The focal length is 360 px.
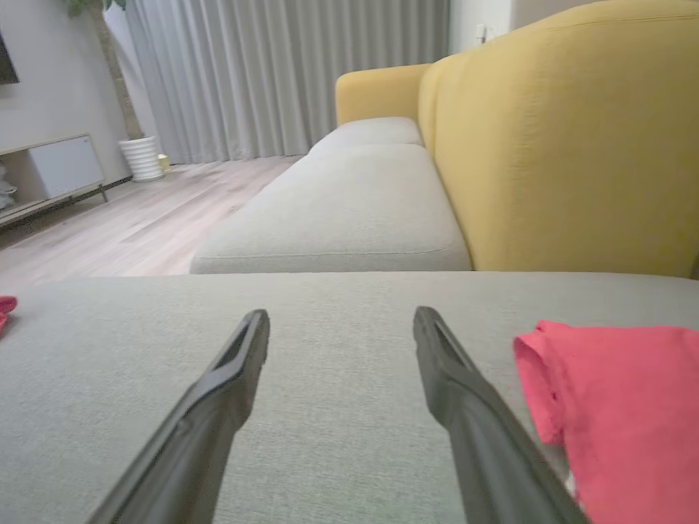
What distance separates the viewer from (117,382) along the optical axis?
1.052ft

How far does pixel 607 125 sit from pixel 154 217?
2.355 meters

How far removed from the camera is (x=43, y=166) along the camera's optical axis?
221.2 centimetres

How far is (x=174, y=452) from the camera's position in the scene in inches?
2.37

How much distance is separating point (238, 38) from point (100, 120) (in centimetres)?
148.0

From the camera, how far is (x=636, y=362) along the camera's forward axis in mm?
243

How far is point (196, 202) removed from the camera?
2.453 metres

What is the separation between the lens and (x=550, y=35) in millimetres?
493

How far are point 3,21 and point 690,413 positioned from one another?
3665 millimetres

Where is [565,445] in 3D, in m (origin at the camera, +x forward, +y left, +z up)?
(0.210, -0.131, -0.111)

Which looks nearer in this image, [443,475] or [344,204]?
[443,475]

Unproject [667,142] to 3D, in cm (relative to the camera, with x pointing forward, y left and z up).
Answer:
(47.5, -41.1, 15.5)

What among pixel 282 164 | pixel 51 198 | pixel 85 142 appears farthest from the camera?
pixel 282 164

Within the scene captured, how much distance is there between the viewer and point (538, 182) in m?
0.529

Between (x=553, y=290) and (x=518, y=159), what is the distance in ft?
0.702

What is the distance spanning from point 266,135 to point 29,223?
89.27 inches

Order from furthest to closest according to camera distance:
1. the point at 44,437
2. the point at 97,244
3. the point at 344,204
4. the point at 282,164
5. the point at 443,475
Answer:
the point at 282,164 > the point at 97,244 > the point at 344,204 > the point at 44,437 > the point at 443,475

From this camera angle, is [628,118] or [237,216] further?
[237,216]

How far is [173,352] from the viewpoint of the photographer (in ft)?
1.158

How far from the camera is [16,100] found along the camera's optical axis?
2357 millimetres

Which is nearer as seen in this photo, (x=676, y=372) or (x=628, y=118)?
(x=676, y=372)

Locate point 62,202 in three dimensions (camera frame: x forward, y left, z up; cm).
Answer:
(274.5, 226.1, 47.3)

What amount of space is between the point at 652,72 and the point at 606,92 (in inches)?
2.14
